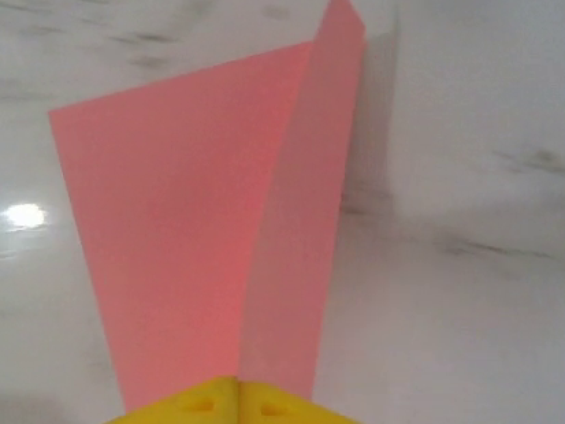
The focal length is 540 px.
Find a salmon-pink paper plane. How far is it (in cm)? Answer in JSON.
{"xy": [205, 173], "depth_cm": 15.9}
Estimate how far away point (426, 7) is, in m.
0.147
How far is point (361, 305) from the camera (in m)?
0.157
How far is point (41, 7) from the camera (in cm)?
16.0
